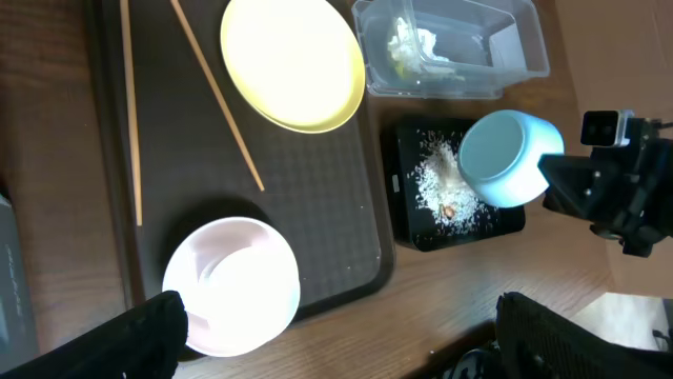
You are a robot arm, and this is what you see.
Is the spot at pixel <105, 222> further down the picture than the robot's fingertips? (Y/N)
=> N
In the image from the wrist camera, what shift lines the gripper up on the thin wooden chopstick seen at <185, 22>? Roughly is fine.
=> Left 16 centimetres, up 7 centimetres
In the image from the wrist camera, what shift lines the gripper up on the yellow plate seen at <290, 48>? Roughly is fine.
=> Left 6 centimetres, up 4 centimetres
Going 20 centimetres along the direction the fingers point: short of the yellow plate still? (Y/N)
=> Y
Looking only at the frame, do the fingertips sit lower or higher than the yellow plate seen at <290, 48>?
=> Lower
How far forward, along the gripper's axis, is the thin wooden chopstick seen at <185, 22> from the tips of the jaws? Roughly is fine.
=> 32 centimetres
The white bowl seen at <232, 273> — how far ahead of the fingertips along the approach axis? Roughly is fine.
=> 20 centimetres
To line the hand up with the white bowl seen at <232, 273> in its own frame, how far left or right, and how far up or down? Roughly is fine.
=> Left 10 centimetres, down 15 centimetres
